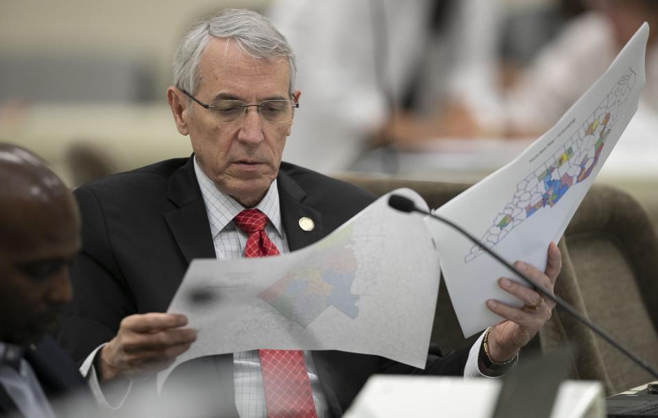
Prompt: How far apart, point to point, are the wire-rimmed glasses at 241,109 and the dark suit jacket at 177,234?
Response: 17 centimetres

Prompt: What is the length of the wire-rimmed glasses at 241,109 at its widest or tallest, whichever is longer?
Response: 14 centimetres

